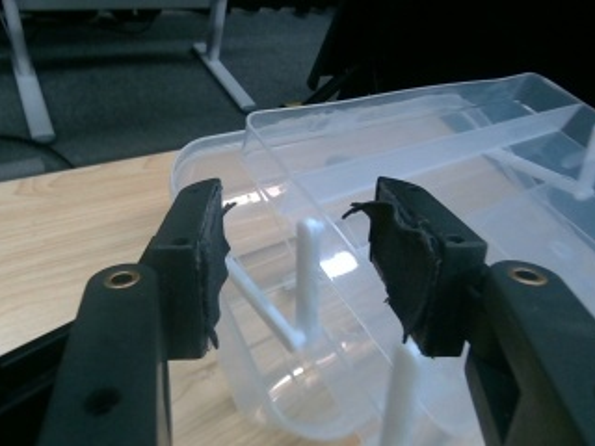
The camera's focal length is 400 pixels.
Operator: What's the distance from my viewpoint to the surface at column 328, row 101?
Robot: 159.3 cm
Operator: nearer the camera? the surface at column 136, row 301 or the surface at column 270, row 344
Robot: the surface at column 136, row 301
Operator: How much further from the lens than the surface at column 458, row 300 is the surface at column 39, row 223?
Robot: 25.2 cm
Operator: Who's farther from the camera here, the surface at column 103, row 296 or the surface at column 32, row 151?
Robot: the surface at column 32, row 151
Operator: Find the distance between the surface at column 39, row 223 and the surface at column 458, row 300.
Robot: 36.2 cm
